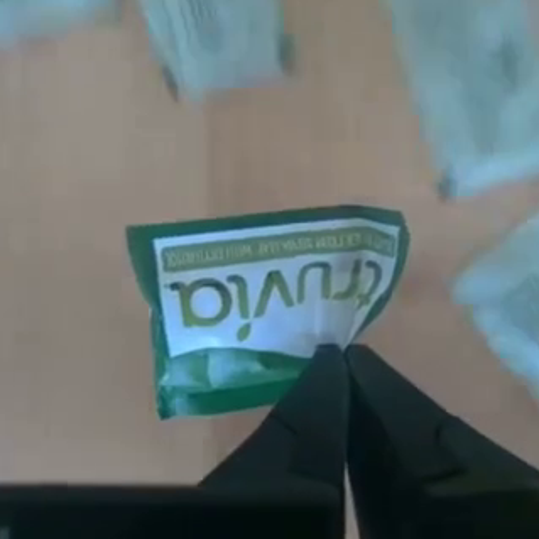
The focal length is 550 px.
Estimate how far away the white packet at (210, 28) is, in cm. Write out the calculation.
Physical span: about 3.1 cm
Endpoints: (154, 43), (279, 11)
Span in the image = sqrt((279 - 154)^2 + (43 - 11)^2) = 129 px
Depth = focal length * physical span / span in the image = 550 * 3.1 / 129 = 13.2 cm
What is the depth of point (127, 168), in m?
0.137
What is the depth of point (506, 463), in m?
0.060
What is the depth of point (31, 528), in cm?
3.6
